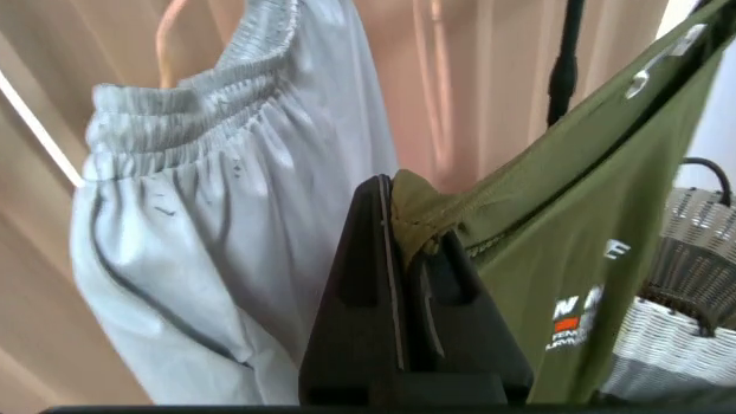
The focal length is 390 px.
the spot at pixel (402, 69) depth (from camera) (centimetres) = 71.8
the spot at pixel (148, 257) camera distance (centimetres) = 17.4
range to the spot at pixel (113, 267) (centimetres) = 17.1
closer to viewer the spot at pixel (411, 30) vs the spot at pixel (60, 161) = spot at pixel (60, 161)
depth separation the spot at pixel (13, 394) to the spot at pixel (731, 259) (centimetres) = 10.8
